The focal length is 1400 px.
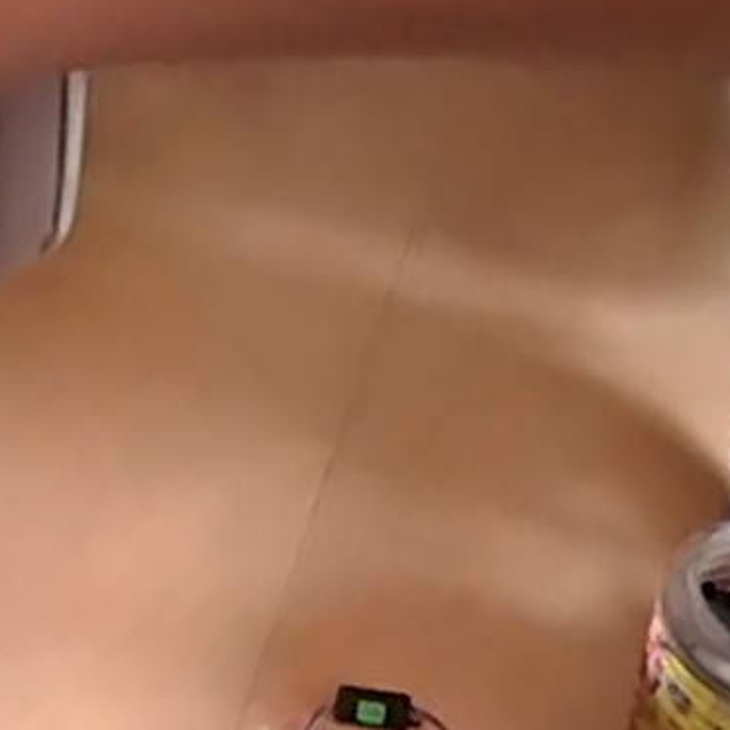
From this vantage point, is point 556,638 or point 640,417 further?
point 640,417

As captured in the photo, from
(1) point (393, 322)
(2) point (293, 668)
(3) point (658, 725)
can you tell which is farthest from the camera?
(1) point (393, 322)

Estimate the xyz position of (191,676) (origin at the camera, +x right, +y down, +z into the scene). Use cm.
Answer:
(-13.4, 24.2, 109.3)

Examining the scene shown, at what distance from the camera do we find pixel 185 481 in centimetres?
116.5

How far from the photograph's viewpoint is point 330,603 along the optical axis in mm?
1131

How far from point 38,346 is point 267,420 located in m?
0.19

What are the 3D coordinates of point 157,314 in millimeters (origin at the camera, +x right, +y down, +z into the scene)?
(-168, -41, 1156)

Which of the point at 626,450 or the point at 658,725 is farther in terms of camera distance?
the point at 626,450

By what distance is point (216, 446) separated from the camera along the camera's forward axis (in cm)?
117.0

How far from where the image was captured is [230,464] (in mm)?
1172

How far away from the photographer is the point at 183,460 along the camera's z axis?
3.826 feet

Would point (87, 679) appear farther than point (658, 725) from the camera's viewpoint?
Yes

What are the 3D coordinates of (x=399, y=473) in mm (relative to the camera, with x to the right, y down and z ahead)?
(29, 92, 1184)

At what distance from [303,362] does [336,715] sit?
0.991ft

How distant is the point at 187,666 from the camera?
110.1cm

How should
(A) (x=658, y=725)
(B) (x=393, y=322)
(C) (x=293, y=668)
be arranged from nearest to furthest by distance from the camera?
1. (A) (x=658, y=725)
2. (C) (x=293, y=668)
3. (B) (x=393, y=322)

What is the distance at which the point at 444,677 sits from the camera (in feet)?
3.54

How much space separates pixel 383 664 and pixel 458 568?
4.17 inches

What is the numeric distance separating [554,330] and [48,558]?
0.54m

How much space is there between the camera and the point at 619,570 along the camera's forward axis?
113.9 centimetres

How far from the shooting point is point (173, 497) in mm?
1164

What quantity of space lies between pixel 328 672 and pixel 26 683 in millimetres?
242

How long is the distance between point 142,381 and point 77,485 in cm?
9.9
